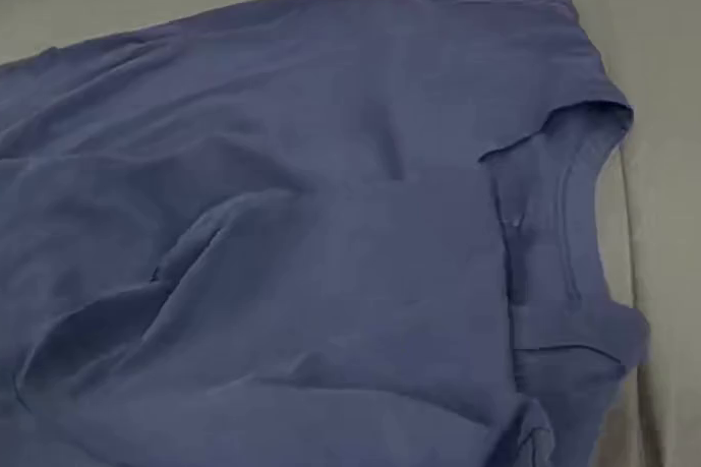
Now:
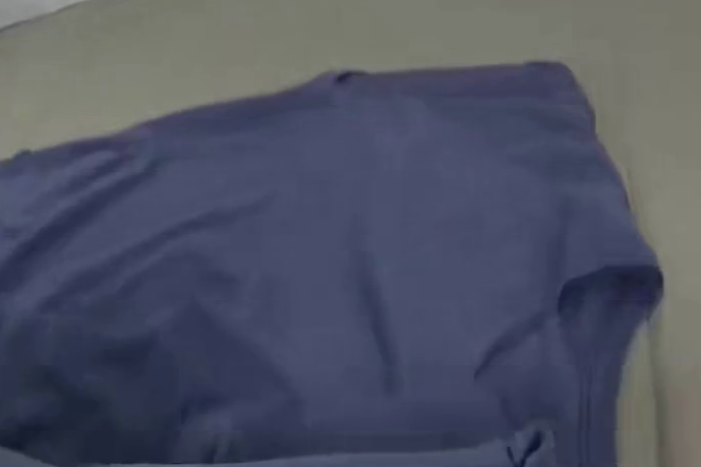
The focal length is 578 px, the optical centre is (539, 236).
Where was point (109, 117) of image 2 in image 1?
[130, 29]
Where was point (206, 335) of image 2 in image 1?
[229, 152]
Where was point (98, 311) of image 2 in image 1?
[125, 143]
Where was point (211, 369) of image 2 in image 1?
[232, 174]
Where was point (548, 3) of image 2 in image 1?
out of view
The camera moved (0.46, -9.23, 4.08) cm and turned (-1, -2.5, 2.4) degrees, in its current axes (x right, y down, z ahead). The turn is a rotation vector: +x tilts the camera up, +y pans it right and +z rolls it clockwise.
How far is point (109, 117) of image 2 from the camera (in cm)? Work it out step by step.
Same point in image 1: (130, 29)
Lens distortion: too large to triangulate
Estimated depth ≈ 46.1 cm
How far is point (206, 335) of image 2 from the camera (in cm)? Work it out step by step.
Same point in image 1: (229, 152)
Lens distortion: too large to triangulate
Estimated depth ≈ 25.0 cm
